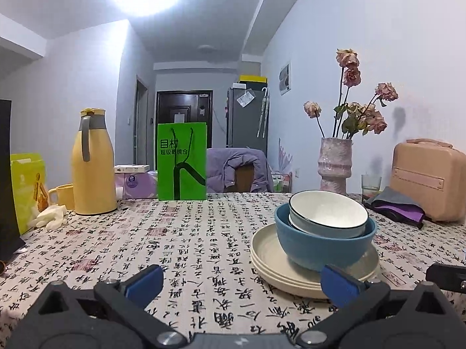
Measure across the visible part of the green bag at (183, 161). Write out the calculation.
Actual size ≈ 17.5 cm
Endpoints: (157, 161), (206, 161)
Size in pixels = 206 − 157 = 49 px
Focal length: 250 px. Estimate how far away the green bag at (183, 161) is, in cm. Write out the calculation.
Depth = focal length × actual size / size in pixels = 250 × 17.5 / 49 = 89.3 cm
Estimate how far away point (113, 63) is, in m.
2.459
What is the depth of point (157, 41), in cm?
329.9
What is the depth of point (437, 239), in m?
0.479
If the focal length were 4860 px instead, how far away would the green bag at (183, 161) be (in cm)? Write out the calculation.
Depth = focal length × actual size / size in pixels = 4860 × 17.5 / 49 = 1735.7 cm
